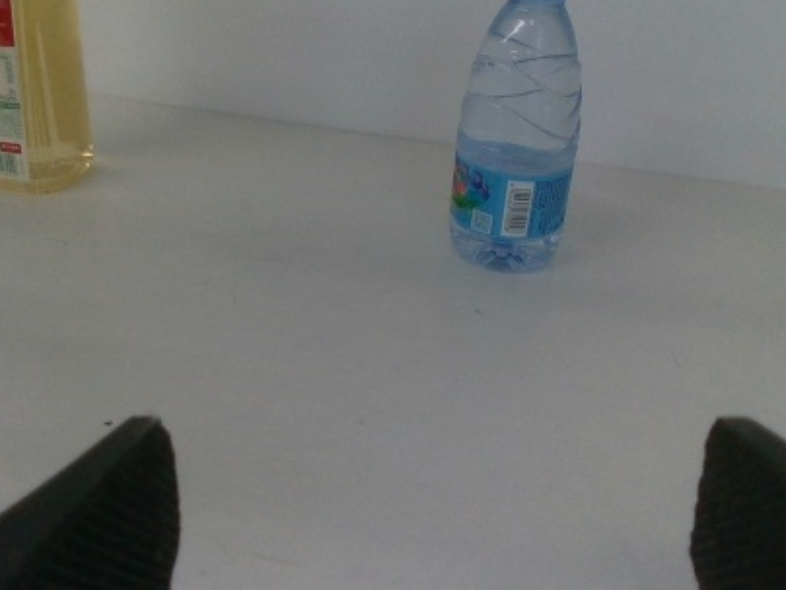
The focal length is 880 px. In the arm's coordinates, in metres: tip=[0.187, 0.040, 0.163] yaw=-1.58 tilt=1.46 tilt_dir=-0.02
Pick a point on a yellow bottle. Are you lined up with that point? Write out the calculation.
Yellow bottle: at (14, 53)
Going straight down, the gripper lands: below the image
Offset right in the image ~ -0.211 m
Offset up in the image ~ 0.384 m
Image right, in the arm's axes = (cos(yaw), sin(yaw)) = (cos(-1.58), sin(-1.58)) = (-0.009, -1.000)
Image up, in the arm's axes = (-sin(yaw), cos(yaw)) = (1.000, -0.009)
Move = offset right * image right + offset up * image up = -0.211 * (-0.009, -1.000) + 0.384 * (1.000, -0.009) = (0.386, 0.208) m
Goal = tip + move = (0.187, 0.040) + (0.386, 0.208) = (0.573, 0.248) m
Distance to move = sqrt(0.386**2 + 0.208**2) = 0.438 m
Lined up (within 0.02 m)? 0.438 >= 0.02, so no
